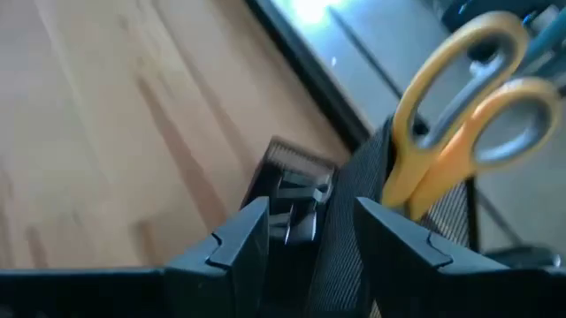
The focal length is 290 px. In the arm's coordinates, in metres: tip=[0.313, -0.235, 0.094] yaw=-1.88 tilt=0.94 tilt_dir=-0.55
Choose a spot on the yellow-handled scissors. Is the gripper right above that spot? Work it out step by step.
Yellow-handled scissors: pixel (439, 159)
Going straight down, the gripper lands at: (258, 260)
Offset right in the image ≈ 0.064 m
Offset up in the image ≈ 0.031 m
Image right, in the arm's axes = (cos(yaw), sin(yaw)) = (cos(-1.88), sin(-1.88)) = (-0.304, -0.953)
Image up, in the arm's axes = (-sin(yaw), cos(yaw)) = (0.953, -0.304)
Move = offset right × image right + offset up × image up = 0.064 × (-0.304, -0.953) + 0.031 × (0.953, -0.304) = (0.010, -0.070) m
Target = tip + move = (0.313, -0.235) + (0.010, -0.070) = (0.323, -0.305) m
Length of the move = √(0.010² + (-0.070)²) = 0.071 m
Lined up (within 0.02 m)? 0.071 ≥ 0.02, so no
